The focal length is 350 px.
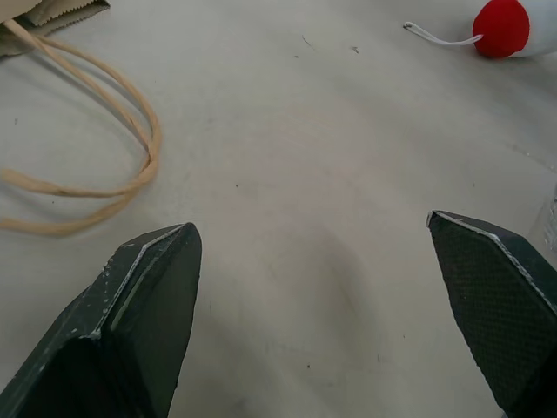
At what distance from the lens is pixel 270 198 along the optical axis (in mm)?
137

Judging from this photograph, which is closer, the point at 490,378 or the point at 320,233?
the point at 490,378

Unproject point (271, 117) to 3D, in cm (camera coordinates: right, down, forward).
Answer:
(-0.3, -4.3, 16.4)

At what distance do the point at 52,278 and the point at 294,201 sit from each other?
0.09 metres

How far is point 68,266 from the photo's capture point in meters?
0.10

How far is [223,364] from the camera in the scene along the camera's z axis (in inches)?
3.89

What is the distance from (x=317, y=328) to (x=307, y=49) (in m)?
0.16

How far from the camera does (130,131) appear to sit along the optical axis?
0.444 feet

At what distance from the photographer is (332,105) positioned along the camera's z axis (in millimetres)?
181

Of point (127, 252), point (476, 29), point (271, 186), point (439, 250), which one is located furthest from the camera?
point (476, 29)

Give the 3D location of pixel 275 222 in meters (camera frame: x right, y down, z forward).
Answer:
(-0.001, 0.005, 0.132)

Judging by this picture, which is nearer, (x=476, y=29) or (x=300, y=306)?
(x=300, y=306)

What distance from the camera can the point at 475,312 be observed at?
0.08 metres

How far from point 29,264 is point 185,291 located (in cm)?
5.0

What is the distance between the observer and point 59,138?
125mm

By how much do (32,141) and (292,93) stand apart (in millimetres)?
115

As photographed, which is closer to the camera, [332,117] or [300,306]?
[300,306]

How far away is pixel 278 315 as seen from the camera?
11.2 centimetres

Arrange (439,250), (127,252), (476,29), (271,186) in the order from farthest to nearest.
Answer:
(476,29)
(271,186)
(439,250)
(127,252)

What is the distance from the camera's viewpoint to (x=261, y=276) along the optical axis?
0.12 metres

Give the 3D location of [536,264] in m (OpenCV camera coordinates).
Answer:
(0.049, 0.010, 0.065)

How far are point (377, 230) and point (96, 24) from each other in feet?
0.53
